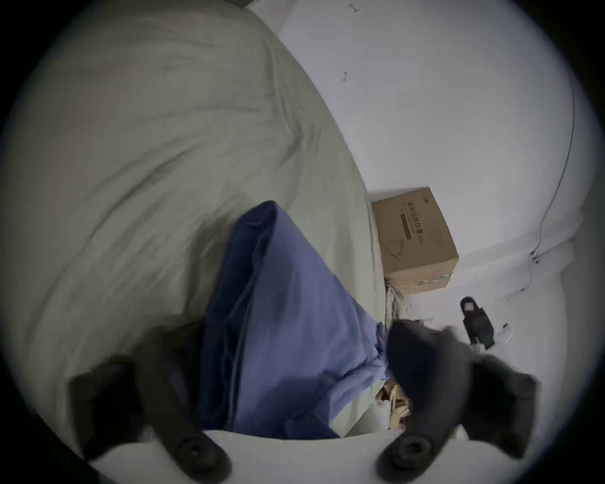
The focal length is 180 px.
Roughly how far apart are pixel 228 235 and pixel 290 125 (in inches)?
8.80

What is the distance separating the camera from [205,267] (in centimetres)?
9.3

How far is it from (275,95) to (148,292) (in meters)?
0.308

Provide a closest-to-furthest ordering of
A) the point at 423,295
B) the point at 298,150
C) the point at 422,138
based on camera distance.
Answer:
1. the point at 298,150
2. the point at 422,138
3. the point at 423,295

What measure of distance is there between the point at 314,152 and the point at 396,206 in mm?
1097

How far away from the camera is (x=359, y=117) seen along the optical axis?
0.783 metres

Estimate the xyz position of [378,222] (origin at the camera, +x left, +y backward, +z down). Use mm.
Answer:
(-535, -1199, -145)

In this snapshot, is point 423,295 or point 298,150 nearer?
point 298,150

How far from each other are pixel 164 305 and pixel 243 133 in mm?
152

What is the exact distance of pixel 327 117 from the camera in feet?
1.971

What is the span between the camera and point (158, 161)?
0.072 metres

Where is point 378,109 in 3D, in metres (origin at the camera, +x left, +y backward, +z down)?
(-0.399, -0.723, -0.707)

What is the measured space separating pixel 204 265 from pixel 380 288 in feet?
2.492

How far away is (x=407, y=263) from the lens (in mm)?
945

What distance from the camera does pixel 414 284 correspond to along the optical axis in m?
1.078

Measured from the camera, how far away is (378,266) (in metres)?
0.819

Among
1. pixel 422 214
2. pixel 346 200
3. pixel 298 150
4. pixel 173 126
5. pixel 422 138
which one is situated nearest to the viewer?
pixel 173 126

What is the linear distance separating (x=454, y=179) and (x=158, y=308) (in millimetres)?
1598

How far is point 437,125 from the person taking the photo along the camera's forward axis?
27.53 inches

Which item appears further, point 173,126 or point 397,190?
point 397,190

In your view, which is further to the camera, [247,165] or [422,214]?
[422,214]

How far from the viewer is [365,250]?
53.1cm

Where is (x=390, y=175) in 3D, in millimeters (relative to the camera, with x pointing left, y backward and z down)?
(-603, -1079, -466)
